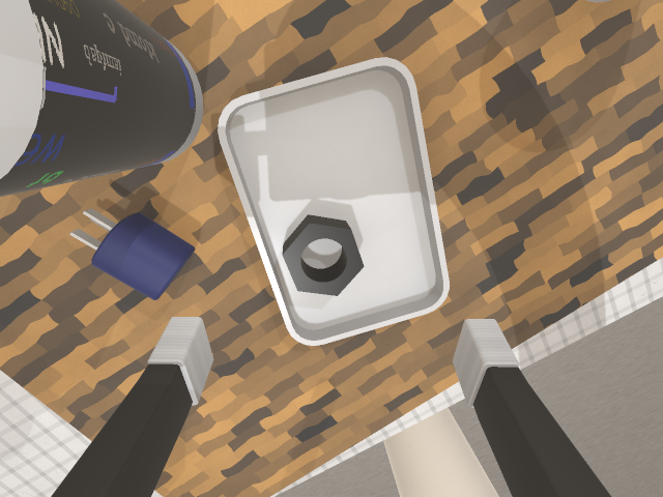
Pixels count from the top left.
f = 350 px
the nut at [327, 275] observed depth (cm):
19.6
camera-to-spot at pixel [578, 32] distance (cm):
18.6
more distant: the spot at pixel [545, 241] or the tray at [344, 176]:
spot at pixel [545, 241]
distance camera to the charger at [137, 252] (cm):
16.2
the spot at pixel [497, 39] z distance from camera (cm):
18.3
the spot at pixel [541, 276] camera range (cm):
23.0
